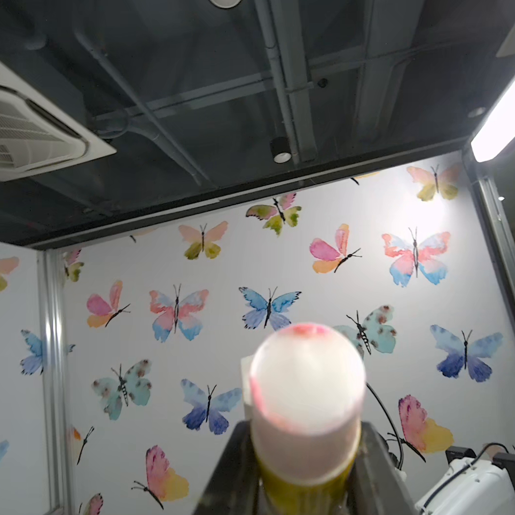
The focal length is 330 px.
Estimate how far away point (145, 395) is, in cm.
71.8
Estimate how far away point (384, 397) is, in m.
0.677
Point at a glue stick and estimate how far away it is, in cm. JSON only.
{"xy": [308, 368], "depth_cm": 6.5}
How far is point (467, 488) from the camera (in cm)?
34.9
